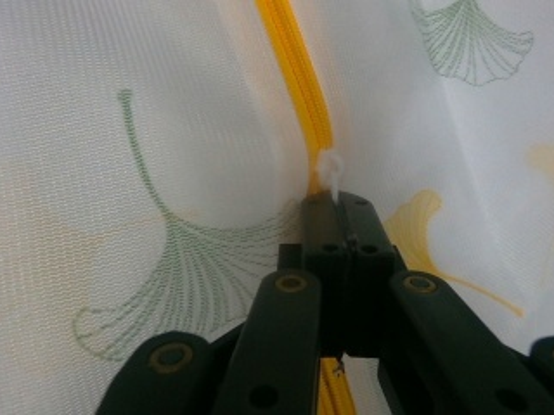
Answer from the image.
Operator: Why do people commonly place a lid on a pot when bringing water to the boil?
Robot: A lid retains heat and steam, so the water boils sooner.
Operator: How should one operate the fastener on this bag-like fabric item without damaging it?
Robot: Hold the fabric taut and draw the pull gently along the track, without forcing it if it snags.
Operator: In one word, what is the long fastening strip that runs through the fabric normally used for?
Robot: Closing
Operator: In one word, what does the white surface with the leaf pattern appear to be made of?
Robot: Fabric
Operator: What distance separates the zipper at (296,78) from the camera?
Robot: Roughly 4.6 in
